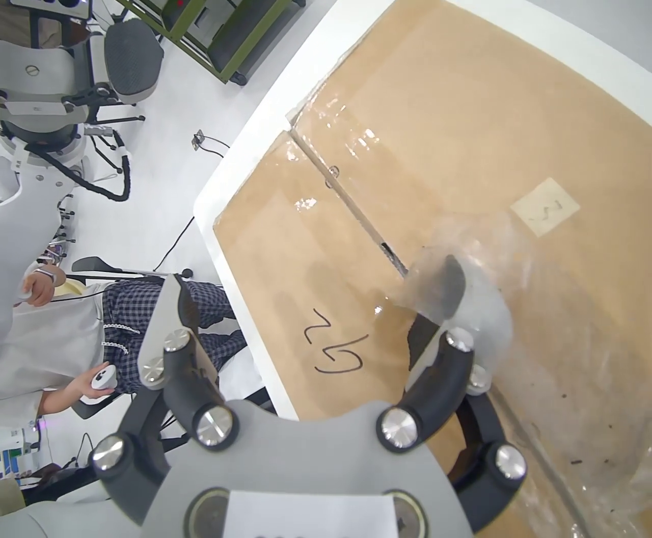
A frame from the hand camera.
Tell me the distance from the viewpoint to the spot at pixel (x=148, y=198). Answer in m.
~1.885 m
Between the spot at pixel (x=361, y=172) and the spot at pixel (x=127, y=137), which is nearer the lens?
the spot at pixel (x=361, y=172)
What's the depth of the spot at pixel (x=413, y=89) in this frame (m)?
~0.134 m
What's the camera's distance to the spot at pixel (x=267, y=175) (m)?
~0.197 m
